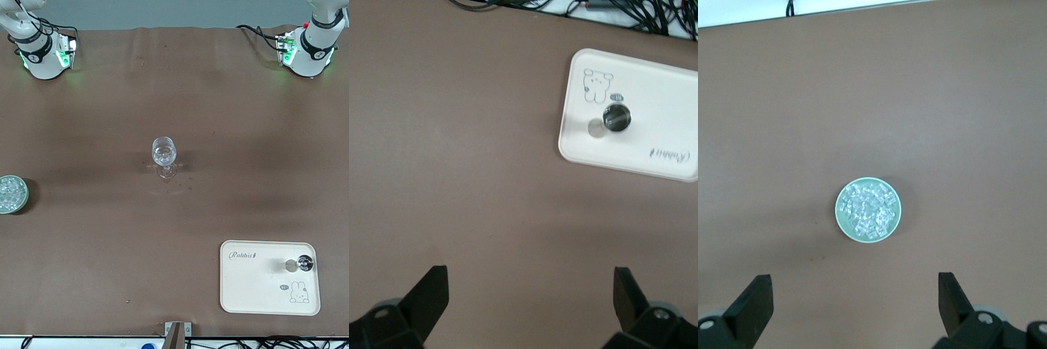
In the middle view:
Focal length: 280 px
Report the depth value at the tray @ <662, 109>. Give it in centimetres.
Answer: approx. 55.1 centimetres
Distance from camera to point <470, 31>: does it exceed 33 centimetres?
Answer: yep
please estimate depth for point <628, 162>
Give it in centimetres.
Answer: approx. 55.1 centimetres
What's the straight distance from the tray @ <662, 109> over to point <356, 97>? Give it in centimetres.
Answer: approx. 59.0 centimetres
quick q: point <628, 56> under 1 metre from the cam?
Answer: yep
